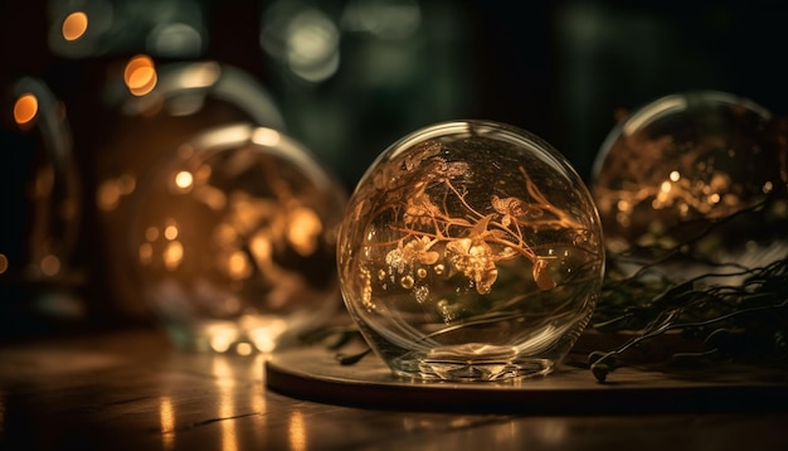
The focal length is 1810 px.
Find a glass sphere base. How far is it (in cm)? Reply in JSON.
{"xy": [470, 367], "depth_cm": 81.6}
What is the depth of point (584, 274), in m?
0.81
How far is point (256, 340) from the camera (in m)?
1.08
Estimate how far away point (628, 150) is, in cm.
100.7
